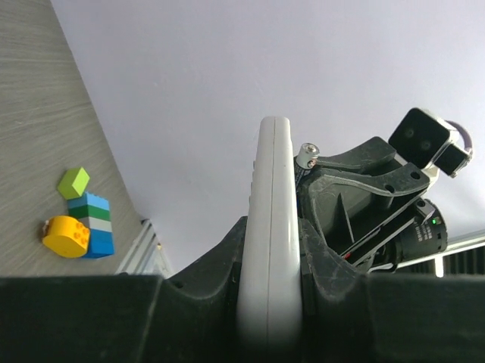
Query: If we cropped this photo down to only its left half, would the green block @ (x=86, y=211) still be in it? Answer in JSON.
Result: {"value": "yes"}
Query: Suppose you trimmed away the left half of the picture. Would most of the green block @ (x=86, y=211) remain? Answer in JSON.
Result: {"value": "no"}
